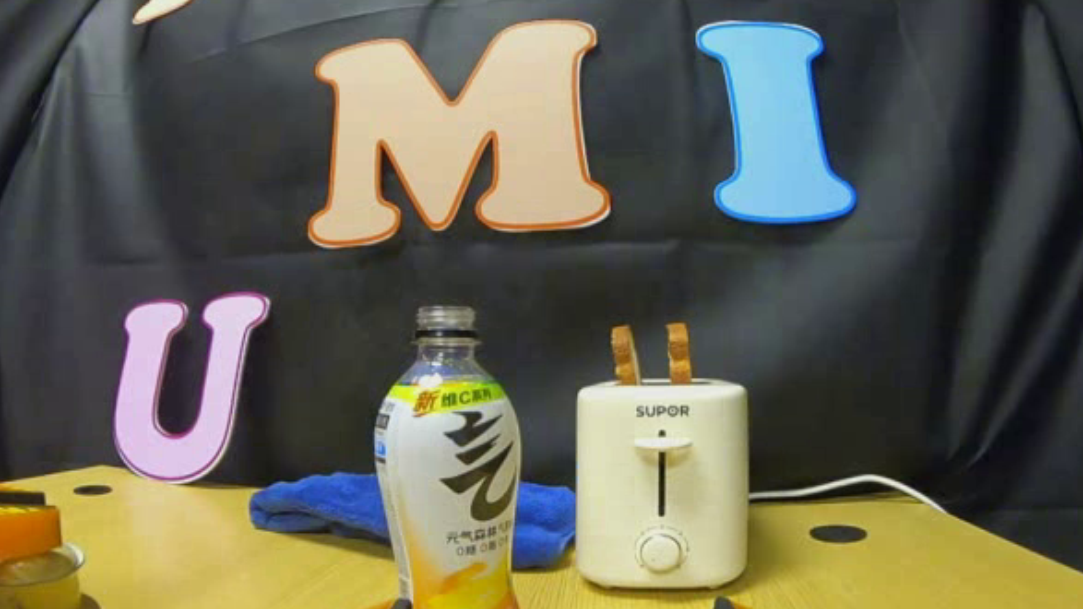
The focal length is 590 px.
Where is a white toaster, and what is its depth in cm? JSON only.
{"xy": [661, 432], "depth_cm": 40.1}
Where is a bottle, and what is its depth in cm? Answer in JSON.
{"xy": [449, 423], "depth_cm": 23.4}
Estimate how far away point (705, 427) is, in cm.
39.7
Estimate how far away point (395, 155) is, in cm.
71.5
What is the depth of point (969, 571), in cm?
38.1
